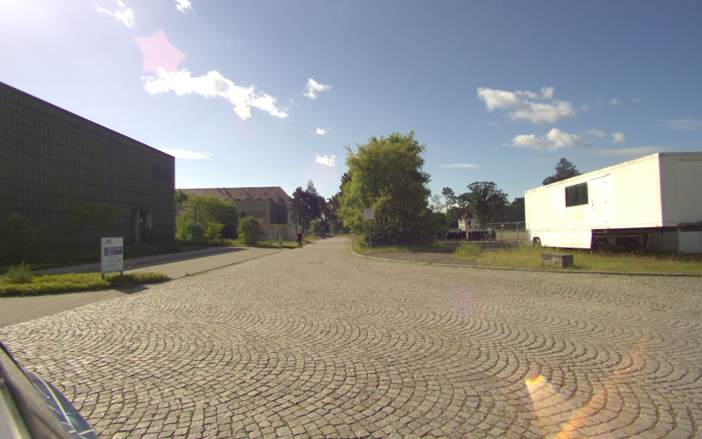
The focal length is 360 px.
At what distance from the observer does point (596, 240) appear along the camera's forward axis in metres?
16.6

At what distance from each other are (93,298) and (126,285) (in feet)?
6.18

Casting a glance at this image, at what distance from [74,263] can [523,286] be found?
1983 cm

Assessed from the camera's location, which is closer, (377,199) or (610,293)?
(610,293)

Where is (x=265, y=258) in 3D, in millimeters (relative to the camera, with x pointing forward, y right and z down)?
(22237, -4866, 2395)

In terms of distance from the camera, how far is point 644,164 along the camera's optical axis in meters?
12.9

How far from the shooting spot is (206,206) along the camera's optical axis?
54.5 metres

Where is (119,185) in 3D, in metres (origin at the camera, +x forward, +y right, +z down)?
(32.86, -20.40, -2.90)

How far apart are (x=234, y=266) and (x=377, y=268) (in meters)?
6.53

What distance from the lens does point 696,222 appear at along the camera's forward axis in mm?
11838

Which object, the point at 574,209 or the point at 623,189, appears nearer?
the point at 623,189

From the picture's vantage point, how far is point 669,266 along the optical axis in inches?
464

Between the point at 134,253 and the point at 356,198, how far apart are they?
15.9m

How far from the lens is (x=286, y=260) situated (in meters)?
19.9

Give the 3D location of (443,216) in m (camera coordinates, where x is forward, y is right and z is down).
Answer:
(26.00, 6.99, -0.12)

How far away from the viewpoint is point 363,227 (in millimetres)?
29044

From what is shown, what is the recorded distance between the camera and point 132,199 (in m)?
34.6

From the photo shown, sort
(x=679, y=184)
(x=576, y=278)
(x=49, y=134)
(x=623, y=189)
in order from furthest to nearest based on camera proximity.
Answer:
(x=49, y=134) > (x=623, y=189) > (x=679, y=184) > (x=576, y=278)

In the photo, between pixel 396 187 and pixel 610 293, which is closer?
pixel 610 293

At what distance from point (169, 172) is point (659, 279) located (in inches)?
1728

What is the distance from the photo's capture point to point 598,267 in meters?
12.3

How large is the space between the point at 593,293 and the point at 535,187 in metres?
13.9

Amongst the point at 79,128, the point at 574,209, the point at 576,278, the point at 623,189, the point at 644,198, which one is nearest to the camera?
the point at 576,278
